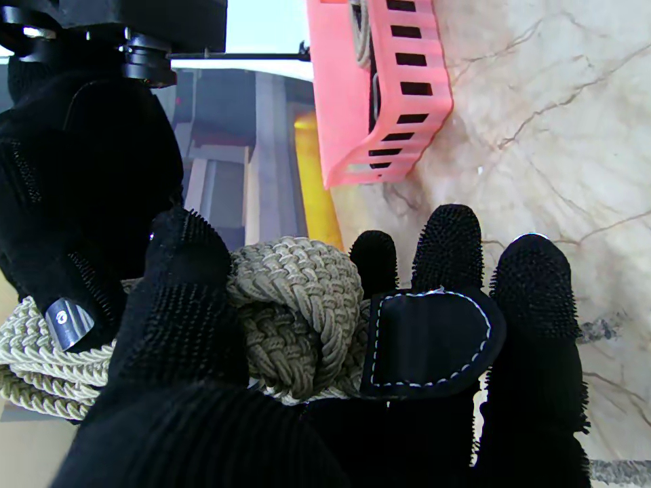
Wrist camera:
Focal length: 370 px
Operator: Between the surface at (340, 228) and the surface at (552, 234), how far is it?
Options: 31.4 centimeters | 52.0 centimeters
Robot: 52.0 centimeters
Operator: Measure the straight-line distance from the surface at (251, 120) to the surface at (99, 152).
Options: 77.6 centimeters | 150.4 centimeters
Robot: 77.6 centimeters
Operator: How far back from the lens is the surface at (340, 228)?
Options: 17.1 centimeters | 68.8 centimeters | 34.3 centimeters
Robot: 68.8 centimeters
Operator: Which is at a greater distance from the camera, the surface at (99, 152) or the surface at (251, 120)?
Options: the surface at (99, 152) | the surface at (251, 120)
Robot: the surface at (251, 120)
Operator: Could you tell me how far apart the surface at (383, 216) and the surface at (159, 38) really are?
Options: 33.6 centimeters | 22.7 centimeters | 15.3 centimeters | 10.3 centimeters
Robot: 33.6 centimeters
Operator: Depth reading at the surface at (159, 38)?
Options: 1.2 centimeters | 5.7 centimeters | 2.6 centimeters | 12.3 centimeters
Robot: 12.3 centimeters
Operator: How far into the scene is the surface at (383, 216), counting from the camera?
Options: 133.0 centimeters | 76.0 centimeters | 24.8 centimeters | 43.4 centimeters
Robot: 43.4 centimeters
Operator: distance camera the surface at (380, 212)
Options: 11.2 centimeters | 22.2 centimeters | 5.6 centimeters | 44.0 centimeters
Robot: 44.0 centimeters
